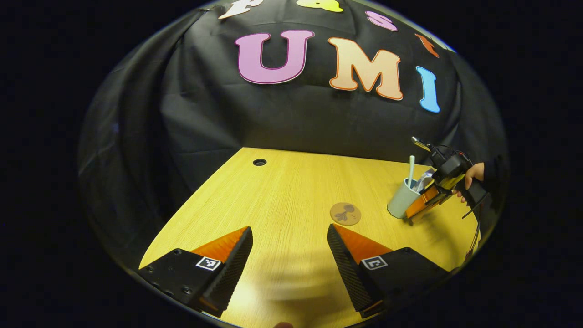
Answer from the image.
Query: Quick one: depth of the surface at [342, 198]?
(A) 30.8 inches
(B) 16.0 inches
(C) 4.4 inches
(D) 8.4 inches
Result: B
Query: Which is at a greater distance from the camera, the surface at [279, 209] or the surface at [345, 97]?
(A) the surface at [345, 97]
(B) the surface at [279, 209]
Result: A
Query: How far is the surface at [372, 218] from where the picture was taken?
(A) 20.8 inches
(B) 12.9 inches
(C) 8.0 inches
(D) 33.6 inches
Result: B
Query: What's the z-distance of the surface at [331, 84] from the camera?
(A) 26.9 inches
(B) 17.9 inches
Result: B
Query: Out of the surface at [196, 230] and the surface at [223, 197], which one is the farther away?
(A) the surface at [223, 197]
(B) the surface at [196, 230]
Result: A
